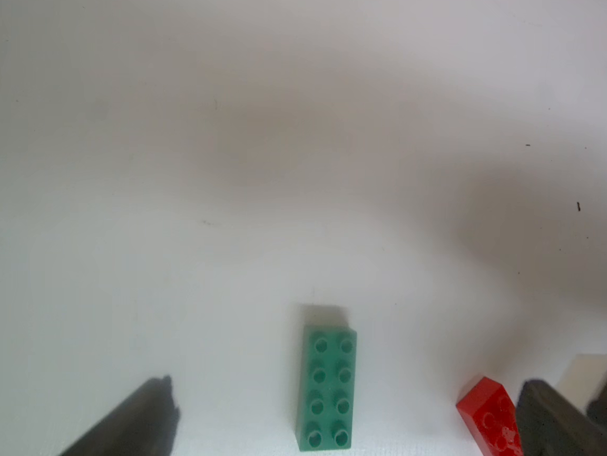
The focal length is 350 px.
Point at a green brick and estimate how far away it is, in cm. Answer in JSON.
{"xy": [325, 389], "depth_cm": 21.5}
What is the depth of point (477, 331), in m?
0.268
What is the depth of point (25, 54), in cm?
21.7
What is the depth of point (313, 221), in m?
0.248
